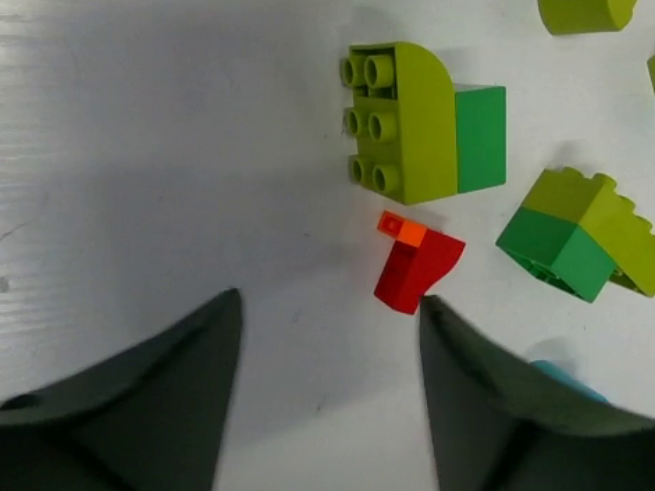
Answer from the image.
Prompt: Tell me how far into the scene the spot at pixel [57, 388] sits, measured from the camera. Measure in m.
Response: 0.085 m

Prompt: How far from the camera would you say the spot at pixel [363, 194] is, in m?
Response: 0.193 m

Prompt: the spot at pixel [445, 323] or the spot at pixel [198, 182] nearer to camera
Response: the spot at pixel [445, 323]

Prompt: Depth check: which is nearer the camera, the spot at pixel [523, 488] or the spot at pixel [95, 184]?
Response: the spot at pixel [523, 488]

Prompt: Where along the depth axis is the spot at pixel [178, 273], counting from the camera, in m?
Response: 0.175 m

